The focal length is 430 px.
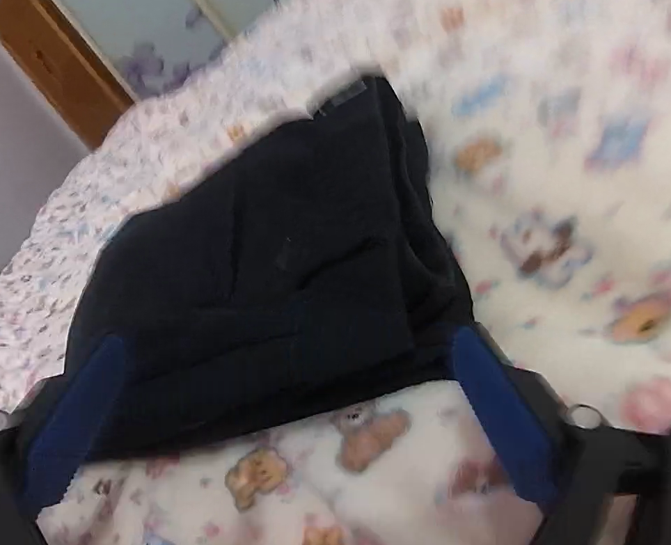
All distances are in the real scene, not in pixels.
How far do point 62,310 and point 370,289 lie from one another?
50.9cm

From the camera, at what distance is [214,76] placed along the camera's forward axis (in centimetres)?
99.5

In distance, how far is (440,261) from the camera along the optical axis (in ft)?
0.608

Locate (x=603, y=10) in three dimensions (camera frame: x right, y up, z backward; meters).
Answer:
(0.216, 0.189, -0.236)

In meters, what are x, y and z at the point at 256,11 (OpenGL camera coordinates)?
(-0.380, 1.309, -1.843)

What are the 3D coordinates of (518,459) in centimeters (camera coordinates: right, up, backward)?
(4.1, -4.2, -8.2)

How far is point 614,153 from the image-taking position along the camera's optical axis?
16.9 centimetres

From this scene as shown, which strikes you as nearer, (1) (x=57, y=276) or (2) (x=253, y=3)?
(1) (x=57, y=276)

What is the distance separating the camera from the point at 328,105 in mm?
263

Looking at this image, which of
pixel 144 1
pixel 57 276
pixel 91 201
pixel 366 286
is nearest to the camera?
pixel 366 286

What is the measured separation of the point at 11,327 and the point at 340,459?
710 mm

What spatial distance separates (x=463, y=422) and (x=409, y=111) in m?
0.243

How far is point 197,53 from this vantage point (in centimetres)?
201.4

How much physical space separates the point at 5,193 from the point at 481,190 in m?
3.181

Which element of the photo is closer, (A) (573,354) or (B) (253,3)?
(A) (573,354)

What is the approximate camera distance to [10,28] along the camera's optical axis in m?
2.244

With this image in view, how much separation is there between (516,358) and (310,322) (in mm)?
83

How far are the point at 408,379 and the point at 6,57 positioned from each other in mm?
3971

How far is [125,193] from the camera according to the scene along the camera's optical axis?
2.188ft

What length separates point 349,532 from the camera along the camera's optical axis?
14.2 centimetres

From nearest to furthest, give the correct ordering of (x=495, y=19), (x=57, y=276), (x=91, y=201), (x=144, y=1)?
(x=495, y=19)
(x=57, y=276)
(x=91, y=201)
(x=144, y=1)

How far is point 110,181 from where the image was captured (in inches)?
32.76

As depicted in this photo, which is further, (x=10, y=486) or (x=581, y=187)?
(x=581, y=187)
